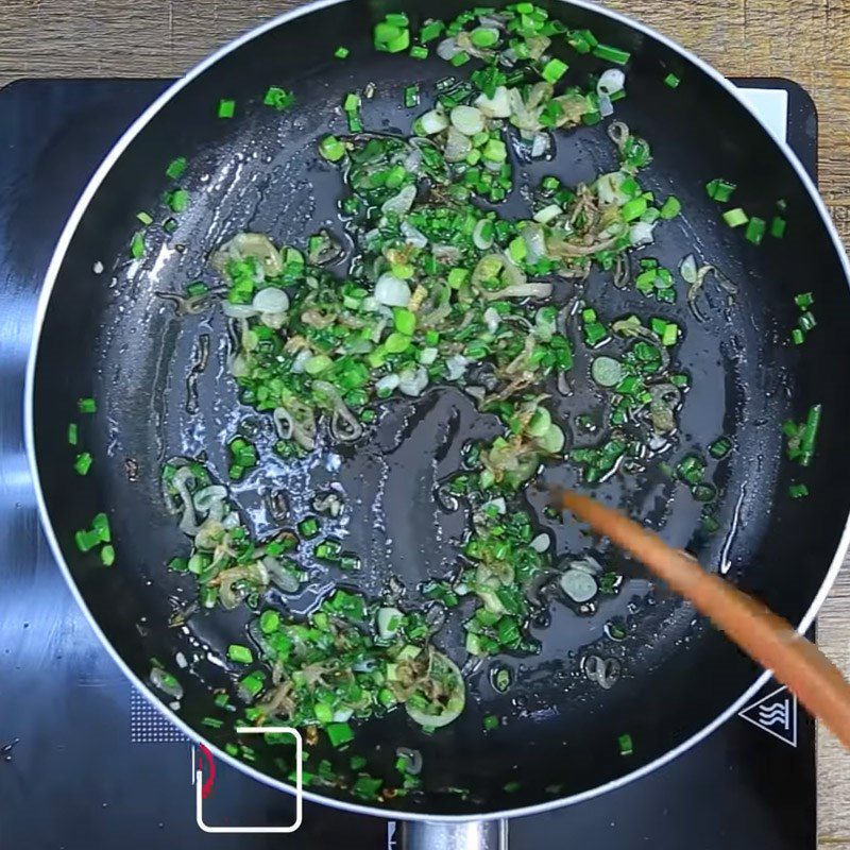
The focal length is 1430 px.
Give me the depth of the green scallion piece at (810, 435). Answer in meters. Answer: 0.485 metres.
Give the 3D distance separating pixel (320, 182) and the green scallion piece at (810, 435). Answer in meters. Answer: 0.188 metres.
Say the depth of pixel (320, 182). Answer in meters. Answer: 0.490 metres.
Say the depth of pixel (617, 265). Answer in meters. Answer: 0.490 metres.
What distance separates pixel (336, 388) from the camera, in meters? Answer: 0.477 metres.
